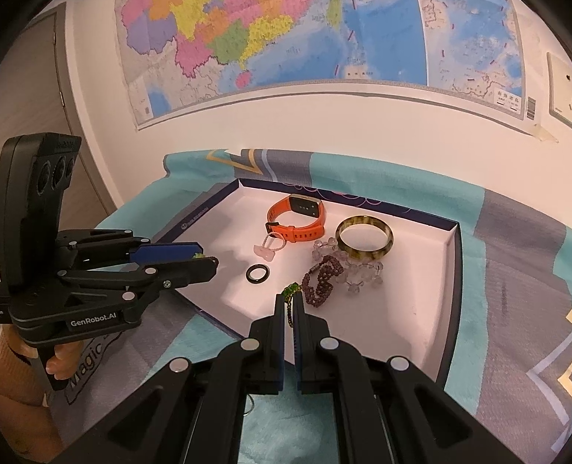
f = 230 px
- depth of the point at (420, 305): 6in
- farther from camera (the point at (193, 282) vs the point at (363, 142)): the point at (363, 142)
- point-to-point distance the point at (471, 308)–the point at (111, 153): 53in
